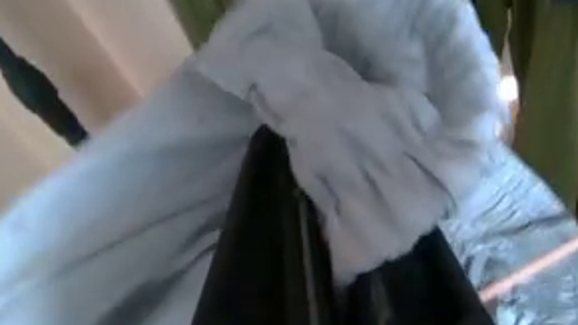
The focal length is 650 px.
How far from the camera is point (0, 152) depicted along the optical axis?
81.0cm

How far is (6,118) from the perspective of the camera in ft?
2.543

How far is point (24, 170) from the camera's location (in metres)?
0.853

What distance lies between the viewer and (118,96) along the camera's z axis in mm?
860

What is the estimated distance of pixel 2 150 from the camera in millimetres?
808

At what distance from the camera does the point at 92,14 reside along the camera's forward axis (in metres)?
0.738

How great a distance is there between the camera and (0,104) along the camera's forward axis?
755 millimetres
